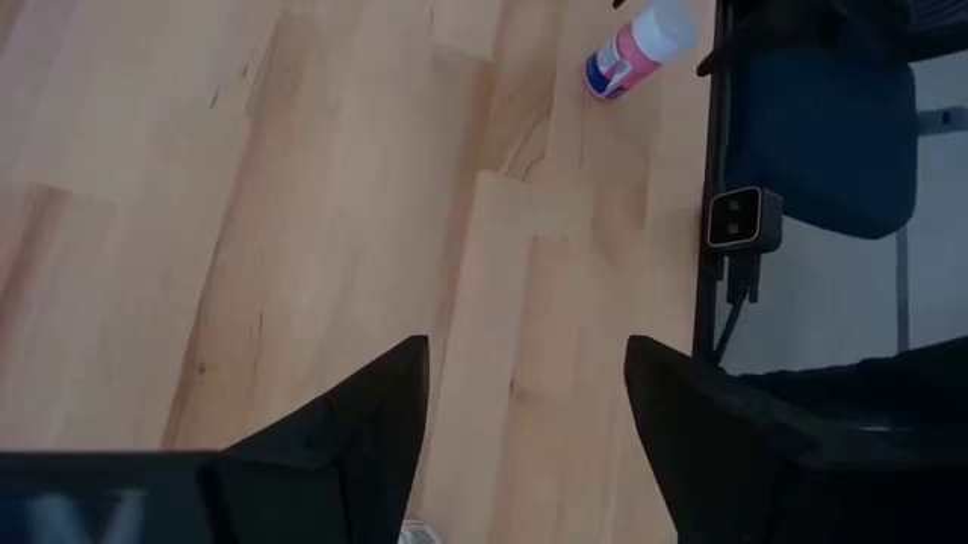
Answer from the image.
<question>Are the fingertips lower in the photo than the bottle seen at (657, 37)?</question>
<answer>yep</answer>
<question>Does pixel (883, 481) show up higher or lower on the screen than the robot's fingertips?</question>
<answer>lower</answer>
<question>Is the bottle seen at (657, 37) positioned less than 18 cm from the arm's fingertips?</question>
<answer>nope</answer>
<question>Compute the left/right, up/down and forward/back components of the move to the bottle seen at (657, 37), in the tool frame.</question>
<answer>9.5 cm right, then 9.2 cm up, then 24.2 cm forward</answer>
